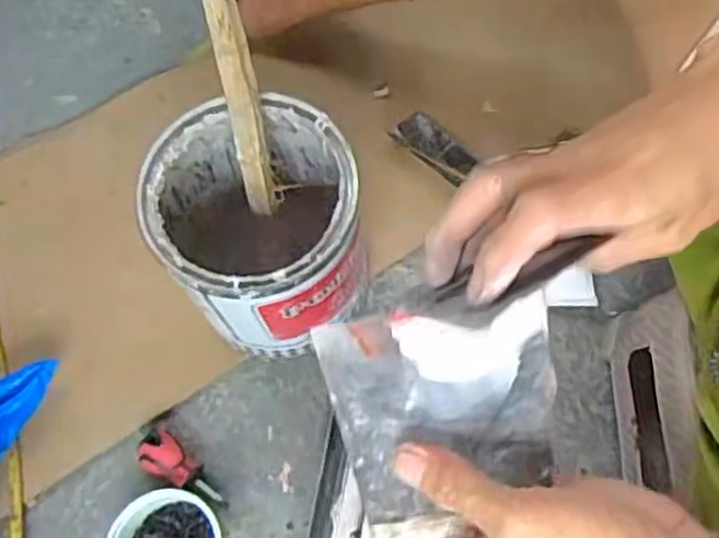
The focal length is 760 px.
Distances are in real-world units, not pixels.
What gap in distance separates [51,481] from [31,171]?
1.007 feet

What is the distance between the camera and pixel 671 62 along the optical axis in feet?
1.624

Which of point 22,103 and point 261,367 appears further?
point 22,103

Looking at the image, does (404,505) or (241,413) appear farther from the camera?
(241,413)

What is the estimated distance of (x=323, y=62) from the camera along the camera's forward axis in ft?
2.693

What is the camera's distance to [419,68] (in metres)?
0.811

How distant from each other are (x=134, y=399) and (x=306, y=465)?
0.181m

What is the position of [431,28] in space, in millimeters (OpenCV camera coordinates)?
(81, -270, 835)

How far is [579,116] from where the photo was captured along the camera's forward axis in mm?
785

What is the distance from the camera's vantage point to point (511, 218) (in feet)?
0.953

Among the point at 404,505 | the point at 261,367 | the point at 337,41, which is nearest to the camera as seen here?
the point at 404,505

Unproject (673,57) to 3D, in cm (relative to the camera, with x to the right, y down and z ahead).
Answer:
(21.2, -14.3, 49.3)

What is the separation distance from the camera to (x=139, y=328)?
0.775 m

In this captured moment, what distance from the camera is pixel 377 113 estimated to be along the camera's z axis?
31.61 inches

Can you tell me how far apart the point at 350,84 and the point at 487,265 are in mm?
562

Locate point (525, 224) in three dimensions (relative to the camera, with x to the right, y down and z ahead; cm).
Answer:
(6.3, -1.7, 28.7)

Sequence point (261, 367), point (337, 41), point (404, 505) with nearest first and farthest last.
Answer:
point (404, 505) → point (261, 367) → point (337, 41)

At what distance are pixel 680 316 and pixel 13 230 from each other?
0.624 m

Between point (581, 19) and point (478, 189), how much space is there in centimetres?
60.7

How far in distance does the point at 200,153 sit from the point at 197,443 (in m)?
0.260

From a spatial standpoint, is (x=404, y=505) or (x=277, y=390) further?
(x=277, y=390)

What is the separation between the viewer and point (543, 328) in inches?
13.26

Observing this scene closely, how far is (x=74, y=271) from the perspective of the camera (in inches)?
30.36
